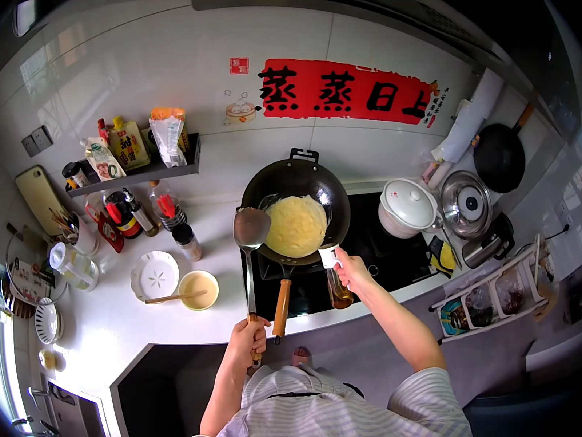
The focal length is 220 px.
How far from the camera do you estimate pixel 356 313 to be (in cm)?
65.9

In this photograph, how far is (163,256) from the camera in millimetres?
693

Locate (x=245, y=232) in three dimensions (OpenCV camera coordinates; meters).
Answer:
(-0.099, 0.031, 0.488)

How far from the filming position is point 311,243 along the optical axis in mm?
723

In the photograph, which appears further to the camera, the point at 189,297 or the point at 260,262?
the point at 260,262

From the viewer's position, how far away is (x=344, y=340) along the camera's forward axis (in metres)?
1.320

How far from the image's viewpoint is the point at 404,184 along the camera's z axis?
75.0cm

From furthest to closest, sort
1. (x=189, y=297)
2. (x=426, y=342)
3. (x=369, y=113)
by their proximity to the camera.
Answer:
(x=369, y=113) → (x=189, y=297) → (x=426, y=342)

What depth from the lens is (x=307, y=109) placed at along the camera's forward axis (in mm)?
630

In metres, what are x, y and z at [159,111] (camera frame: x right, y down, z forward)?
(-0.328, -0.270, 0.446)

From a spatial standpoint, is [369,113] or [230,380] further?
[369,113]

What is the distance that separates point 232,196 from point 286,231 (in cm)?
26.7

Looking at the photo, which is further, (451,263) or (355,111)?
(451,263)

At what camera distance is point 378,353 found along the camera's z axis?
4.096ft

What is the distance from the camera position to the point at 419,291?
79.0 centimetres

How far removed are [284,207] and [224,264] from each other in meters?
0.283

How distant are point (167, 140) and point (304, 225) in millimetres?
519

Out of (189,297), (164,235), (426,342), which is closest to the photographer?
(426,342)

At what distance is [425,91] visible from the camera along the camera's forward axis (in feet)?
2.025

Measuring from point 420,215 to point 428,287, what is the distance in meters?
0.332

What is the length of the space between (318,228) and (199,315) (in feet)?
1.572

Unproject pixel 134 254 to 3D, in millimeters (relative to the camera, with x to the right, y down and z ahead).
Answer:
(-589, 140, 692)

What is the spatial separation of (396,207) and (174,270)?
79.9 cm
